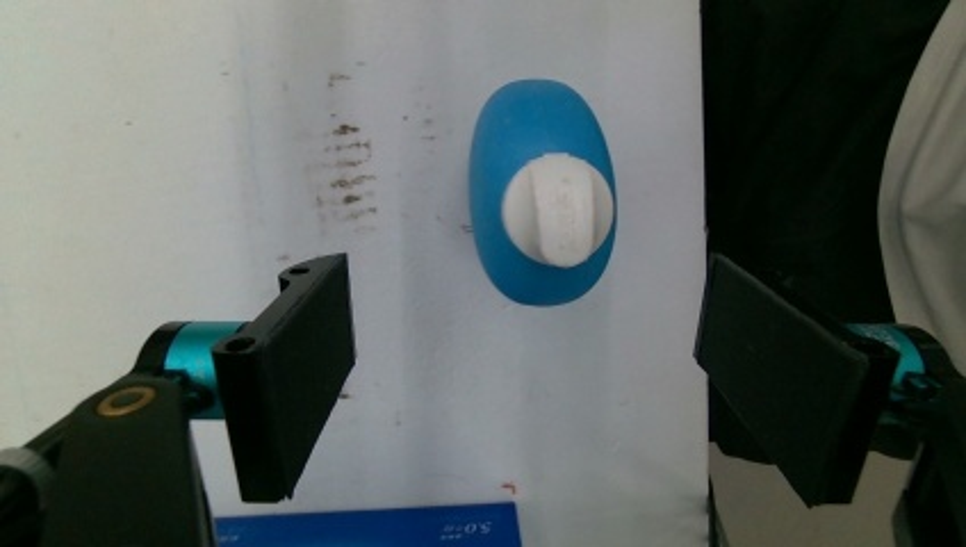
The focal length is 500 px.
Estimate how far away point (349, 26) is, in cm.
31.9
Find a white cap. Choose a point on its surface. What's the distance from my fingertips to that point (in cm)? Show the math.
Where the fingertips would meet: pixel (525, 306), depth ≈ 11.4 cm
White cap: pixel (559, 199), depth ≈ 13.8 cm
Forward = object depth - fingertip depth = 13.8 - 11.4 = 2.4 cm
Right of the fingertips ≈ 1.2 cm
Down from the fingertips ≈ -2.8 cm
Total distance = sqrt(forward^2 + right^2 + down^2) = sqrt(2.4^2 + 1.2^2 + (-2.8)^2) = 3.9 cm
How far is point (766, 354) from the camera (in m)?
0.08
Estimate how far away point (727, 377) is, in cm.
9.5
